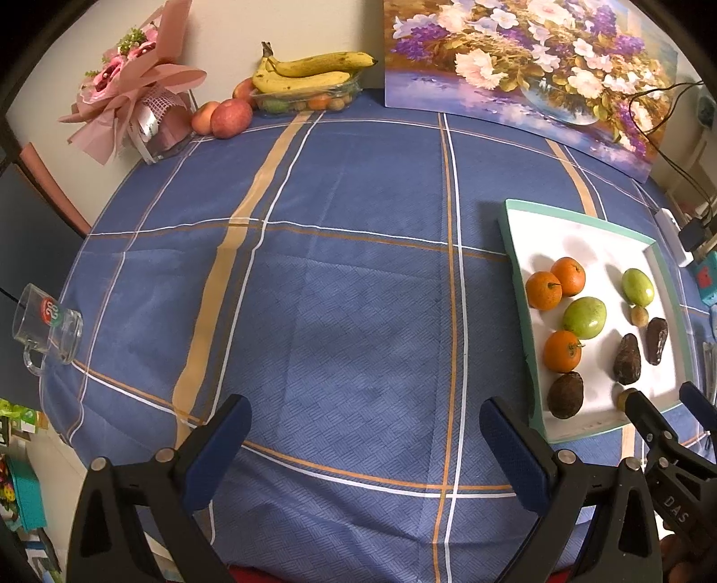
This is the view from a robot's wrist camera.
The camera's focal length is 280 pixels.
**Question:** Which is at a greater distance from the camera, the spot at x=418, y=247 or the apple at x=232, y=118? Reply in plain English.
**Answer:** Of the spot at x=418, y=247 and the apple at x=232, y=118, the more distant from the viewpoint is the apple at x=232, y=118.

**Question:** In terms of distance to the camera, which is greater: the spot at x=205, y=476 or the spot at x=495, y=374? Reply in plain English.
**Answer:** Ranking the spot at x=205, y=476 and the spot at x=495, y=374 by depth, the farther comes out as the spot at x=495, y=374.

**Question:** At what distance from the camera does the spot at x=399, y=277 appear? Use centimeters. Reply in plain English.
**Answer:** Seen from the camera, the spot at x=399, y=277 lies at a depth of 23.6 cm.

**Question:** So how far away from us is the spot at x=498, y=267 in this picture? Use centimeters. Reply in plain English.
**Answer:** The spot at x=498, y=267 appears at a camera distance of 23.7 cm.

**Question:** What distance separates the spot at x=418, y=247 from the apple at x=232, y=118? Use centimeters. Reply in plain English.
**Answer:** The direct distance between the spot at x=418, y=247 and the apple at x=232, y=118 works out to 37.6 cm.

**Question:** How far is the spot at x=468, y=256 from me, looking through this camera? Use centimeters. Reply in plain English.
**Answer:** The camera is separated from the spot at x=468, y=256 by 24.2 cm.

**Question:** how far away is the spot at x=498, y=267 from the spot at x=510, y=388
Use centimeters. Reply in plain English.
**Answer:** distance from the spot at x=510, y=388 to the spot at x=498, y=267 is roughly 11.4 cm

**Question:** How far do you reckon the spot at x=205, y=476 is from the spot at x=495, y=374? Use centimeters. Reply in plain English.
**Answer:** The distance from the spot at x=205, y=476 to the spot at x=495, y=374 is 20.7 cm.

